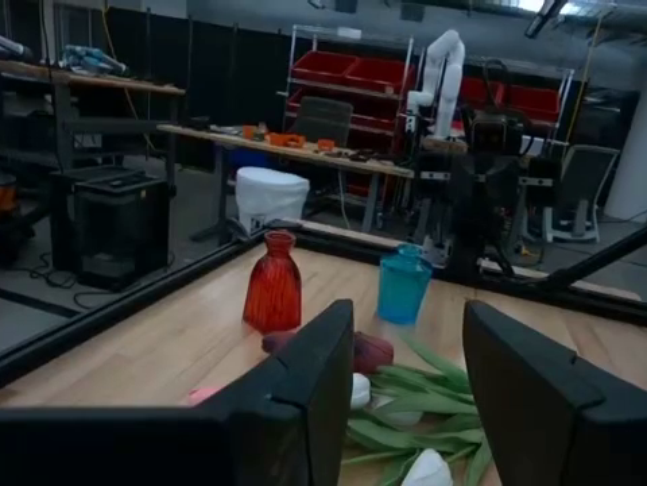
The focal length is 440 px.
1. Is the right half of the image free of the leaf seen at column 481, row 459?
No.
2. In the camera's view, would moving the gripper a little to the right bring it sideways nearer to the leaf?
Yes.
